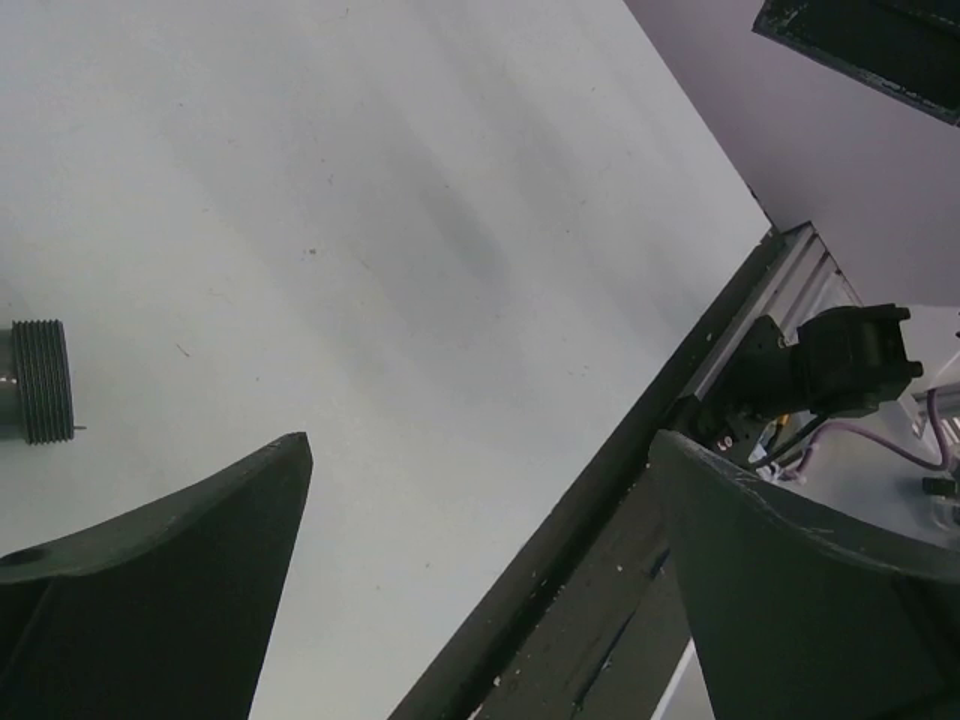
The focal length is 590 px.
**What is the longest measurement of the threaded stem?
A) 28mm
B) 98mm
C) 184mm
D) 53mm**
D)

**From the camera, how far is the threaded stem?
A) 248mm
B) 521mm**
A)

